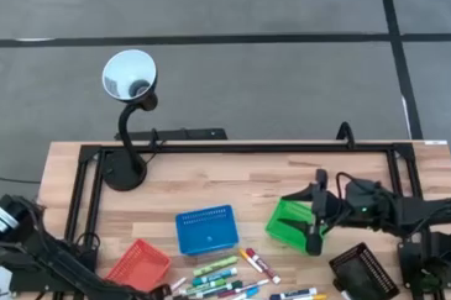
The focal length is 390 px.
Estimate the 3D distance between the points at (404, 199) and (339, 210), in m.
0.129
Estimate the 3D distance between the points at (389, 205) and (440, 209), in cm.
9.3
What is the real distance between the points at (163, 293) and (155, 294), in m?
0.025
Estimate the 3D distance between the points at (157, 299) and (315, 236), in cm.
38.5
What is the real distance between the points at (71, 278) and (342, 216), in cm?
53.0
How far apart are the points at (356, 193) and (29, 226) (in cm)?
61.0
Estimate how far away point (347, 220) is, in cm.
81.2
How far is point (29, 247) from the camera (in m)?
0.644
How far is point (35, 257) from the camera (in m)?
0.649
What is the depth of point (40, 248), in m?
0.651
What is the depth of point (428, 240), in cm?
91.6
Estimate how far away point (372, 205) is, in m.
0.737
